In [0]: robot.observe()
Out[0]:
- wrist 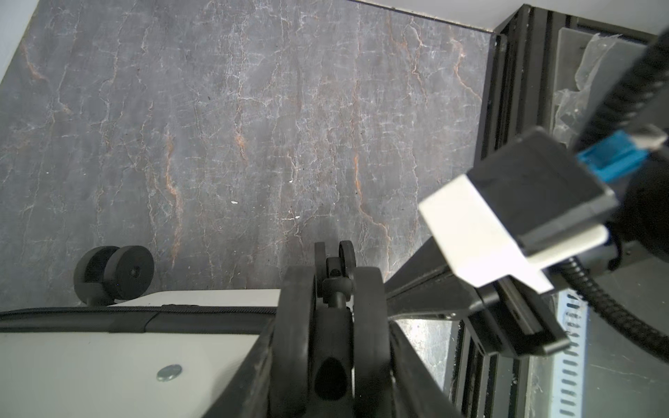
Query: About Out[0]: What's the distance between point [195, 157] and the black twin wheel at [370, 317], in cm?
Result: 33.8
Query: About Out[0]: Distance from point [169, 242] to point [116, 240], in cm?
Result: 6.7
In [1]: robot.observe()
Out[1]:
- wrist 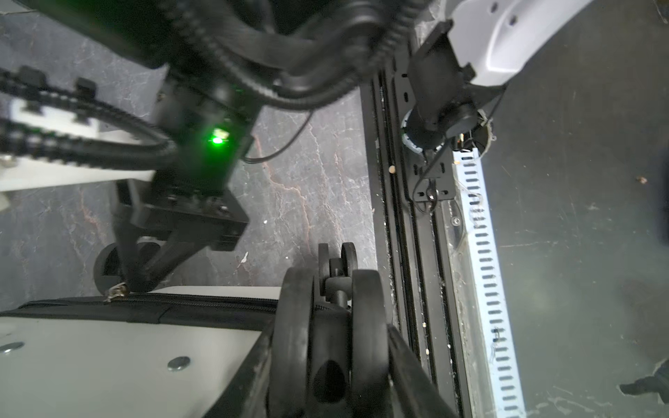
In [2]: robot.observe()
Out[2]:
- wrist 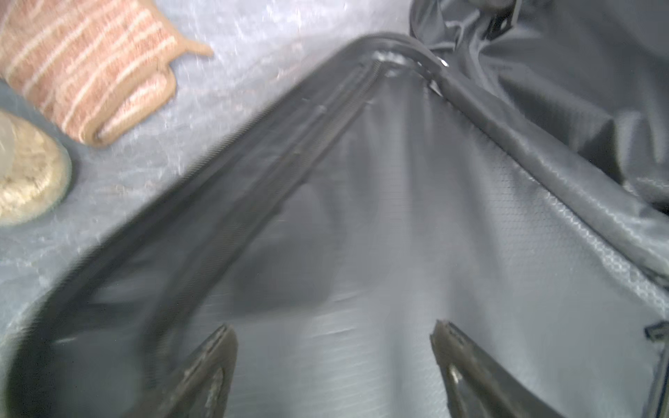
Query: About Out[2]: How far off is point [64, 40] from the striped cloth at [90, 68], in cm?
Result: 2.5
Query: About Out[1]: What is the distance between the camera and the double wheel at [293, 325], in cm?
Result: 7.8
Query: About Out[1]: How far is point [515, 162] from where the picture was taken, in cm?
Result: 36.7
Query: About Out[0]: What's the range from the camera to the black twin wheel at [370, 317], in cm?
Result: 7.9
